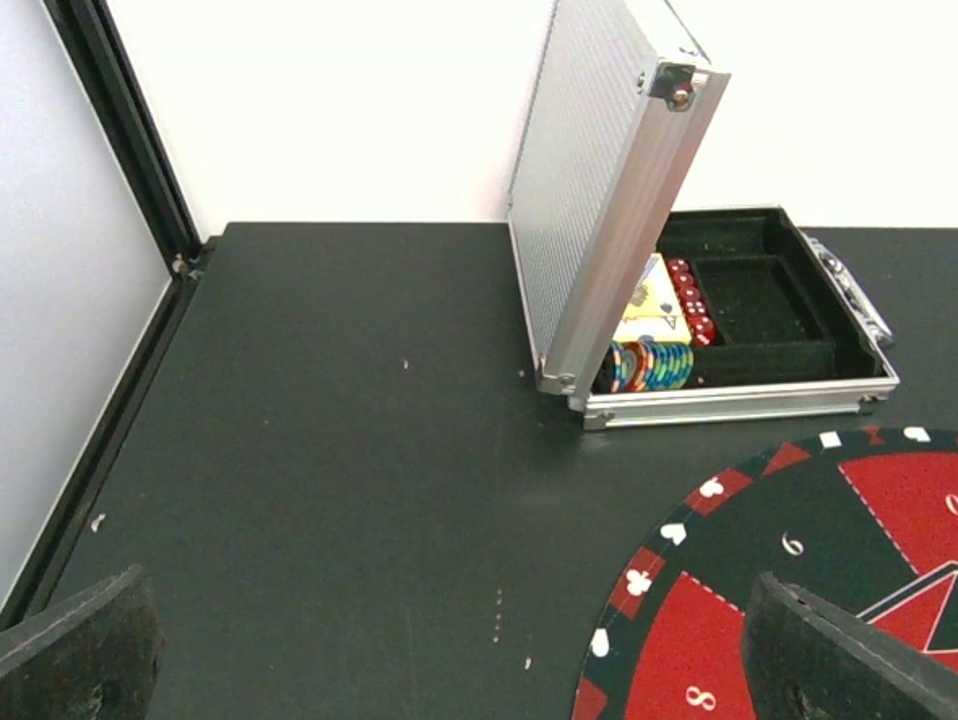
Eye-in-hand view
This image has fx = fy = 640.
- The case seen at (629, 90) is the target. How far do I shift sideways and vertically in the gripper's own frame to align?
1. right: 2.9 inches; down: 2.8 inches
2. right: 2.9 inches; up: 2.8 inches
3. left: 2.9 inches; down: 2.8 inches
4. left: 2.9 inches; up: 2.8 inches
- 2.
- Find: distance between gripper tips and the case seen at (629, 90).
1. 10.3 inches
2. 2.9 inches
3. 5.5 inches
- 1.
